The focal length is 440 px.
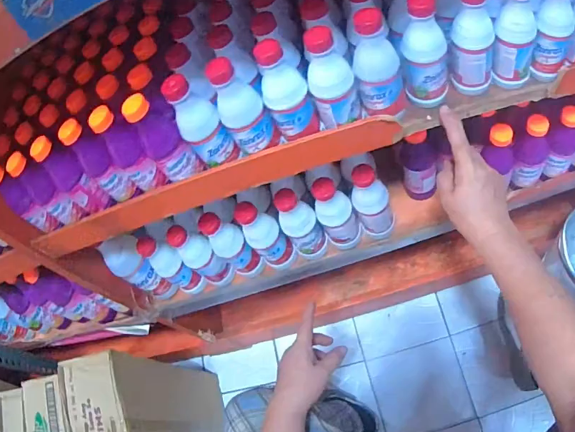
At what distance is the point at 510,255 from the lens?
1.292ft

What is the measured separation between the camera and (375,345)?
0.952 metres

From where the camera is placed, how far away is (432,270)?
3.000 ft

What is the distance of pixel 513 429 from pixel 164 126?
2.853ft

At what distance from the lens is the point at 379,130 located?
43.6cm

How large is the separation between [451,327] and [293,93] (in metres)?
0.734

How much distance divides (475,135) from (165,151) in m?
0.425

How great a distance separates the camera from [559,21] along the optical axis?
343 mm

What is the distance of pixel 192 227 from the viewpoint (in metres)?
0.655

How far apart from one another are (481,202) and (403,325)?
0.605 metres

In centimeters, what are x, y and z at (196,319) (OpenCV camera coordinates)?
(-22.2, 23.9, 100.3)

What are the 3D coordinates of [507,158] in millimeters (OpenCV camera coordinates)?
(317, -85, 576)

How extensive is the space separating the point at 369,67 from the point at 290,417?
0.390m

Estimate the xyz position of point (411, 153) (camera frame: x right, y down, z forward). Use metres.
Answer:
(0.182, -0.092, 0.623)

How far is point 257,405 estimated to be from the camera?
529 mm

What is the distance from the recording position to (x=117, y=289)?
68.2 cm

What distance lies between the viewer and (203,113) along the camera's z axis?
406mm
